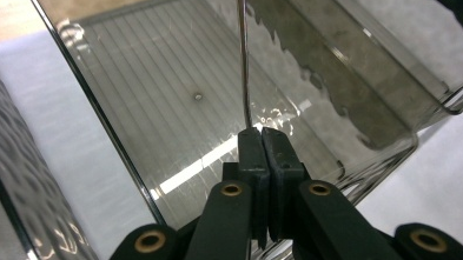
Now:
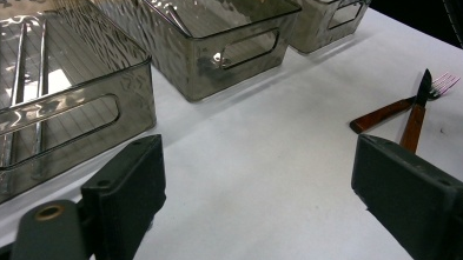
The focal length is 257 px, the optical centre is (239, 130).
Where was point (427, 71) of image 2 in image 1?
out of view
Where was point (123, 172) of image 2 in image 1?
on the gripper
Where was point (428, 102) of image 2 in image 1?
out of view
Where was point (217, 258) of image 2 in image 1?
out of view
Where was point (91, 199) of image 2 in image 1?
on the gripper
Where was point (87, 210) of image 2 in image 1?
on the gripper
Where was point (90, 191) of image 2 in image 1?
on the gripper
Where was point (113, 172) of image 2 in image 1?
on the gripper
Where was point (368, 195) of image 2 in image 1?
on the gripper
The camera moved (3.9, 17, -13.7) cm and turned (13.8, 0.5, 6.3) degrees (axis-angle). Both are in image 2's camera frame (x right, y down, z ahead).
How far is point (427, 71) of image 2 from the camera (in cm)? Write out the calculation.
Match in image 1: out of view, so can't triangulate
Depth ≈ 38.0 cm
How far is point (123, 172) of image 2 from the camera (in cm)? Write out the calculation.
Match in image 1: it moves with the camera, so can't triangulate
Depth ≈ 7.0 cm
